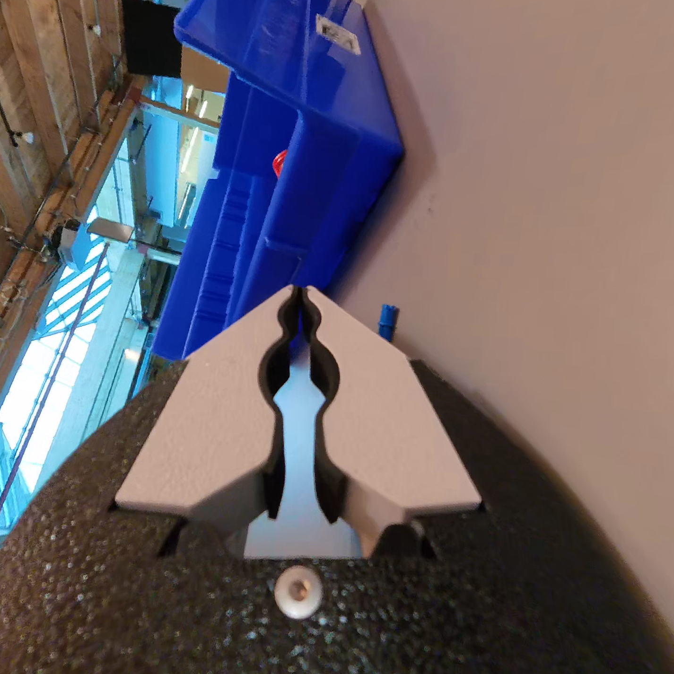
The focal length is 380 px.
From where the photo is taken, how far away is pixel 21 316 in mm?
4510

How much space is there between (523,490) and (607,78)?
8.6 centimetres

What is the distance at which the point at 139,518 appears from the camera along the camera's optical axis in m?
0.060

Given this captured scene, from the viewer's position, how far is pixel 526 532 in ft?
0.212

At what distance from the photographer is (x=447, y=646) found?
0.048 metres

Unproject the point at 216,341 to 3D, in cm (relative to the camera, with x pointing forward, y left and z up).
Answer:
(10.1, 3.4, -0.1)

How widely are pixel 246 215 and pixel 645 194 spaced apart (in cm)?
39.1

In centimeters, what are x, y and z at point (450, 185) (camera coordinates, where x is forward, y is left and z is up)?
(13.4, -3.7, 5.2)

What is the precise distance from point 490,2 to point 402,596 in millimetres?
179

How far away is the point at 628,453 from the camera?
6.6cm

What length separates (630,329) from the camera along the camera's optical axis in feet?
0.230

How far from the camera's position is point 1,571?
0.052 meters

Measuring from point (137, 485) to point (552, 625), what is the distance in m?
0.064

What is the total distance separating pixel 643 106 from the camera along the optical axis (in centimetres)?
7.7

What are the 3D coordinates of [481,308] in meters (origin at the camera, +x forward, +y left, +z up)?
(0.106, -0.037, 0.008)

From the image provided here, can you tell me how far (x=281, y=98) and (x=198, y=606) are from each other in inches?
6.23

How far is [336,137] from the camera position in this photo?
15.5cm
